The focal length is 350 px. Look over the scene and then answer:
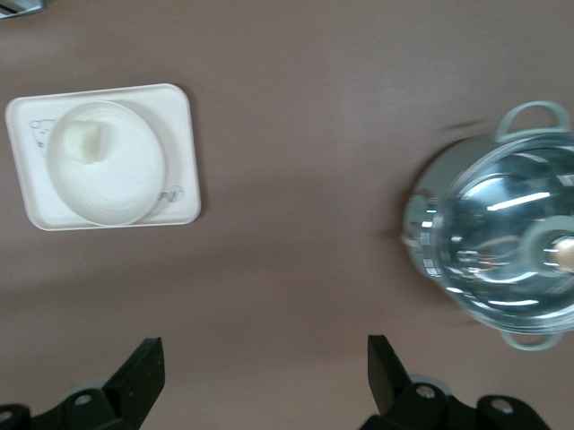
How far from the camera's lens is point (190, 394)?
651 millimetres

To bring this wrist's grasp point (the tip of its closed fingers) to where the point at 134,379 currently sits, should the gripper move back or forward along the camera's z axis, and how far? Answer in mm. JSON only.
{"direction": "back", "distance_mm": 44}

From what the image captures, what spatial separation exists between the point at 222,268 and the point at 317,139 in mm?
265

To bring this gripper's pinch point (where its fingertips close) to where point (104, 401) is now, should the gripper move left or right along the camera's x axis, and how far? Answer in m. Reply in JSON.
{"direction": "left", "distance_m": 0.045}

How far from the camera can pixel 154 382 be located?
139 millimetres

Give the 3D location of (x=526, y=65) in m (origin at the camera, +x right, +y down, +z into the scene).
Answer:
(0.331, -0.211, 0.480)

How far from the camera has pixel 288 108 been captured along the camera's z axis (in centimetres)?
52.5

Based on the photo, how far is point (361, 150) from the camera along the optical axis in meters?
0.527

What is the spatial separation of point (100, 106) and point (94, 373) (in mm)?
497

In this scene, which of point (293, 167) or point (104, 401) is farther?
point (293, 167)

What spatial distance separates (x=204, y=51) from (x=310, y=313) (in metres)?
0.451

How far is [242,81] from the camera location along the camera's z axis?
523mm

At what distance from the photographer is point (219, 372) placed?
63.4 centimetres

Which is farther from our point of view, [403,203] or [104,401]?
[403,203]

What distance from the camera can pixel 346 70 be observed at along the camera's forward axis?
50.5cm

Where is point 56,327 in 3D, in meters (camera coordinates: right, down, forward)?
(-0.440, 0.210, 0.648)

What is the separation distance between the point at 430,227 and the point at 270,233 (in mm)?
249

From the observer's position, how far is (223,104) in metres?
0.533

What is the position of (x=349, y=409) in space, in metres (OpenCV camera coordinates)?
(0.109, 0.350, 0.623)

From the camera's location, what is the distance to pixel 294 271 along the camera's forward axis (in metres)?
0.579

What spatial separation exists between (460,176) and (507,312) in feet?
0.626

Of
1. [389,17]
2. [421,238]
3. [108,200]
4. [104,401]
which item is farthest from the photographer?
[108,200]

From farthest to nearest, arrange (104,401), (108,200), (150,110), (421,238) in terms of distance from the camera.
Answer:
(108,200), (150,110), (421,238), (104,401)

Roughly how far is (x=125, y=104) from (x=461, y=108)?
0.512 metres

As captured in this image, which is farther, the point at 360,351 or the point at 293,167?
the point at 360,351

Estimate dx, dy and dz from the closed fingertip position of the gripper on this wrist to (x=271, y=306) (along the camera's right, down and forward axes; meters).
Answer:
(-0.020, 0.096, 0.432)

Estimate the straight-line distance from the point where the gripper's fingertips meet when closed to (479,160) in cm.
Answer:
34.9
